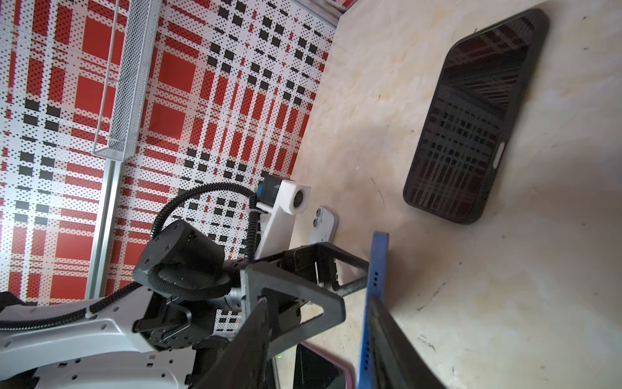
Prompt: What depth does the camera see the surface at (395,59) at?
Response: The camera is 30.4 centimeters from the surface at (395,59).

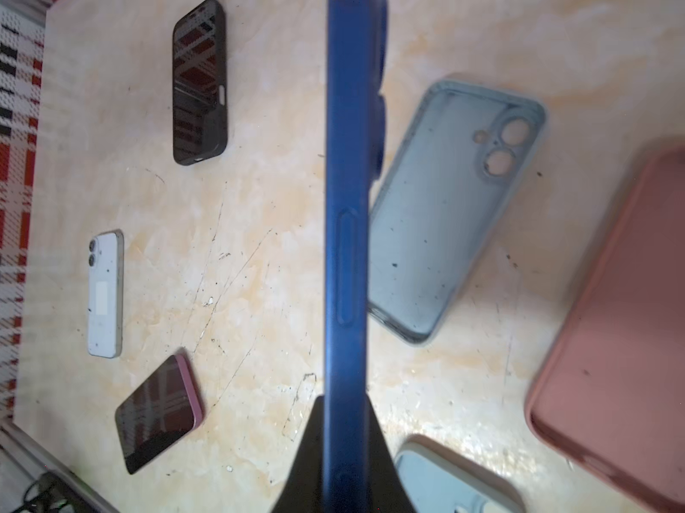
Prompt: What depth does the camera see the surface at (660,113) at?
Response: The camera is 14.0 centimeters from the surface at (660,113).

